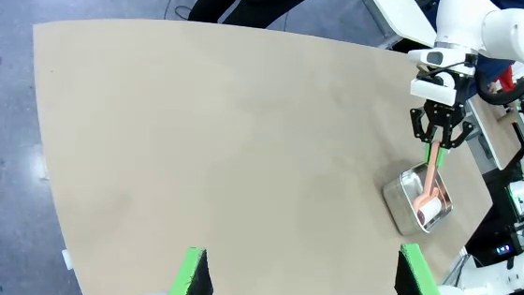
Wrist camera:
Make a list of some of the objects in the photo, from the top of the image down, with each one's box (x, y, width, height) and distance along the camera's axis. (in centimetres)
metal rectangular container: [383, 163, 70, 73]; 60.0 cm
white cylinder: [416, 198, 26, 28]; 65.6 cm

